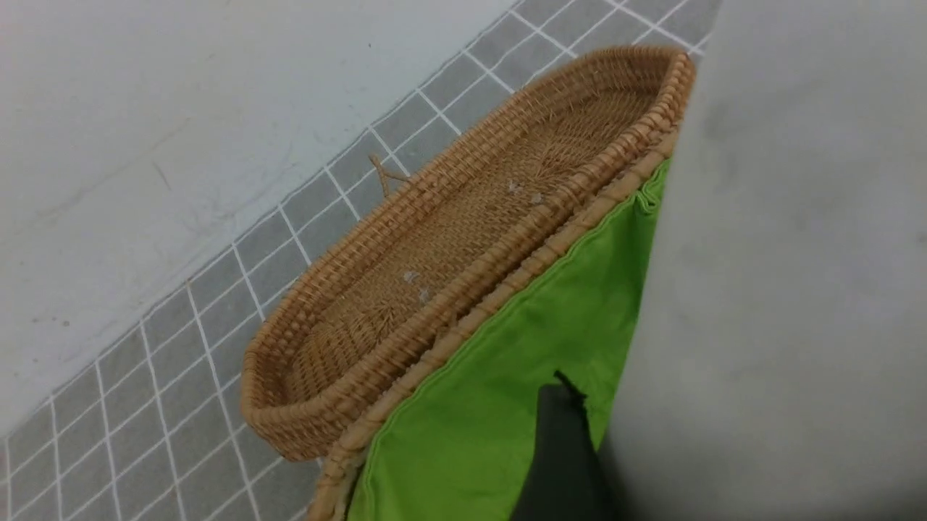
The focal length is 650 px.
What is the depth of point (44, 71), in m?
0.406
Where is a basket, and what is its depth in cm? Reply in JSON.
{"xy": [429, 254], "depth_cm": 38.7}
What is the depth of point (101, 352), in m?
0.534
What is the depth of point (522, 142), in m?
0.408
